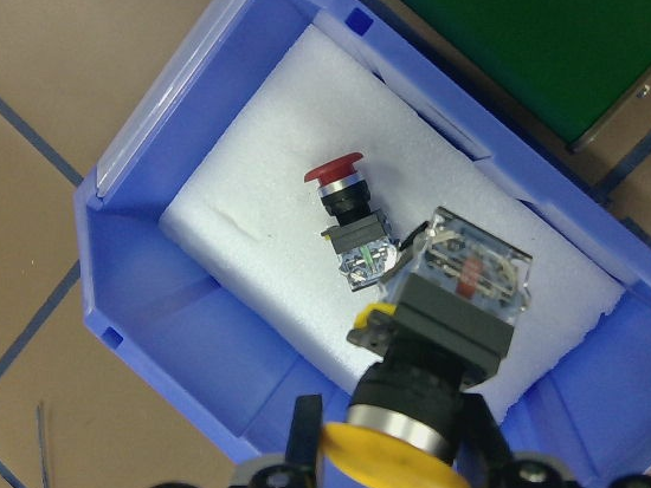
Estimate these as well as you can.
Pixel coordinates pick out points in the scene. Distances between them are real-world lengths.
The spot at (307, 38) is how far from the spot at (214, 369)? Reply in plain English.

Just about 8 inches.

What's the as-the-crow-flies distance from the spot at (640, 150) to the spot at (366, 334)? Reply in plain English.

I get 10 inches.

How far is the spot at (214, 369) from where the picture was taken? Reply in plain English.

About 12 inches.

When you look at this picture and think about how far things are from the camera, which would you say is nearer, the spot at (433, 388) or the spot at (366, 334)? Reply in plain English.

Closer: the spot at (433, 388)

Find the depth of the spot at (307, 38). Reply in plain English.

Approximately 14 inches.

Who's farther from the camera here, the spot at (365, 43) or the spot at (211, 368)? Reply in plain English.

That would be the spot at (211, 368).

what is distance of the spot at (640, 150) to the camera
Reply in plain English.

13 inches or so.

